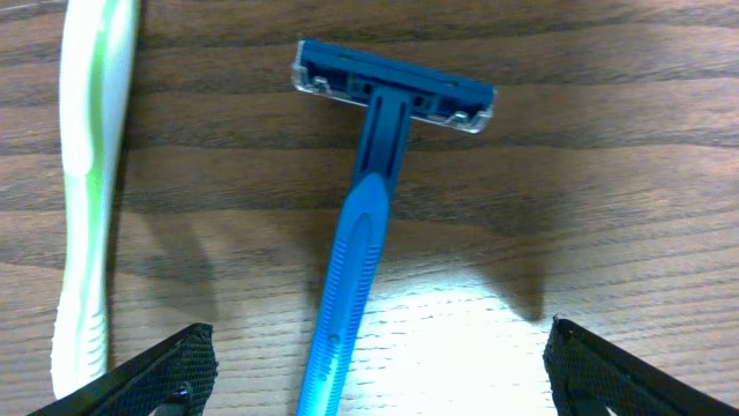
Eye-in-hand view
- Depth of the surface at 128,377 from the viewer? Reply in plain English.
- Around 6.8 centimetres.
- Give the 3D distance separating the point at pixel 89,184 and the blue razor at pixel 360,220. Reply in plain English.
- Around 6.3 centimetres, point to point.
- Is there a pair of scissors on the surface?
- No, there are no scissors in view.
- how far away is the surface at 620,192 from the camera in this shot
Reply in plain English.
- I'd estimate 9.2 centimetres.
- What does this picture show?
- A blue disposable razor lies on a dark wood-grain surface beside a white and green handle-like object, with two dark gripper fingertips at the bottom of the view.
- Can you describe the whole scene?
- A brown wood-grain surface fills the view, with a blue razor lying near the middle and its head towards the top. A slim white and green object runs along the left side, partly out of frame. Two dark gripper tips reach in from the bottom corners, and a bright patch of light reflects off the surface between them.
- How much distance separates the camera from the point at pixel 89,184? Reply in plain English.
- It's roughly 8.4 centimetres from the lens.
